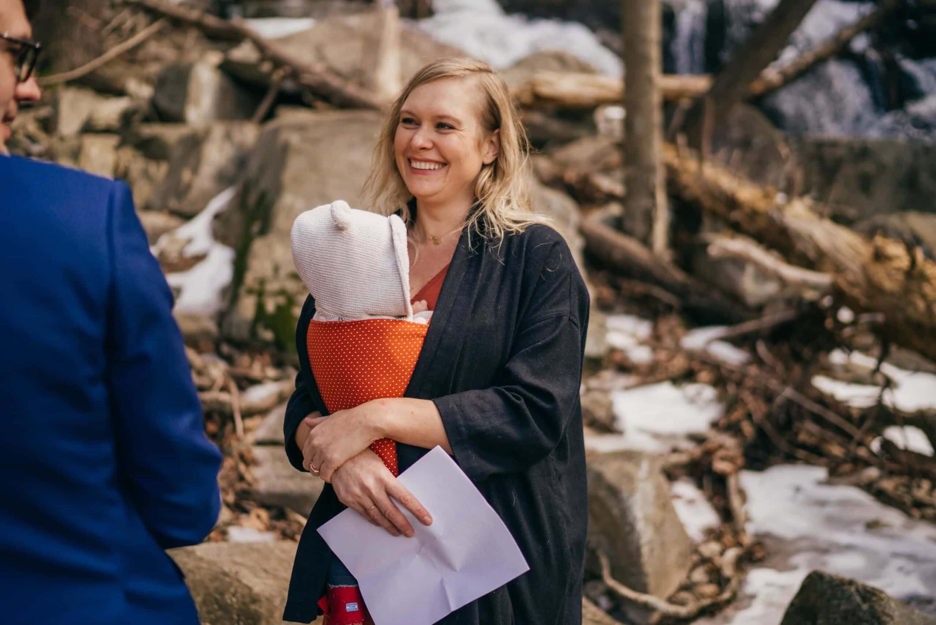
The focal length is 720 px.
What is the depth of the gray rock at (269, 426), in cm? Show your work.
Endpoints: (282, 403), (282, 444)
Actual size ≈ 22.4 cm
Apparent size = 444 - 403 = 41 px
Distance from the camera = focal length · actual size / apparent size = 720 · 22.4 / 41 = 393.4 cm
